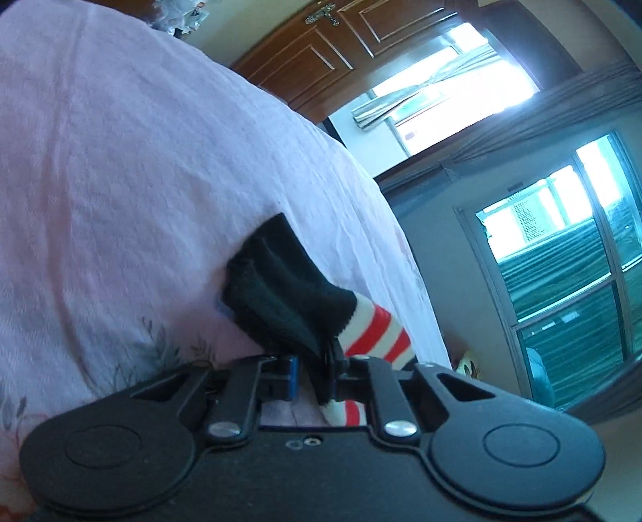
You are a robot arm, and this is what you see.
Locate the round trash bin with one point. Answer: There isn't a round trash bin in this view.
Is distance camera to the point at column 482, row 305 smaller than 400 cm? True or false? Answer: true
